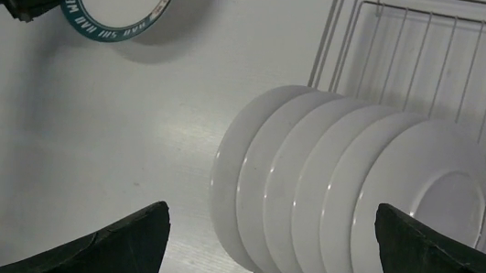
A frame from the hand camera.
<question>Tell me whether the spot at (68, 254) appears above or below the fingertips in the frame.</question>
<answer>Below</answer>
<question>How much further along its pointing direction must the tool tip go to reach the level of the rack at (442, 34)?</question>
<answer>13.1 inches</answer>
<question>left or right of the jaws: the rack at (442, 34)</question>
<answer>Right</answer>
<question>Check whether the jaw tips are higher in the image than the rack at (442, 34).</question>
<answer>No</answer>
